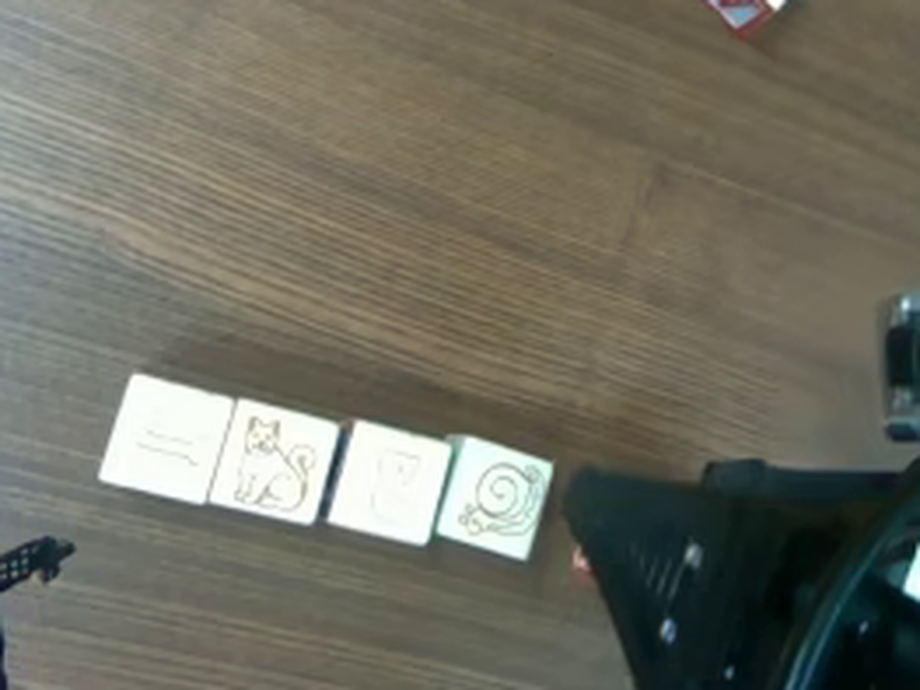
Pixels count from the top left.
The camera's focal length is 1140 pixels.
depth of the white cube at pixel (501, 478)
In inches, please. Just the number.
13.4
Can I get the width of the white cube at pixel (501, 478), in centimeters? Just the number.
2.9
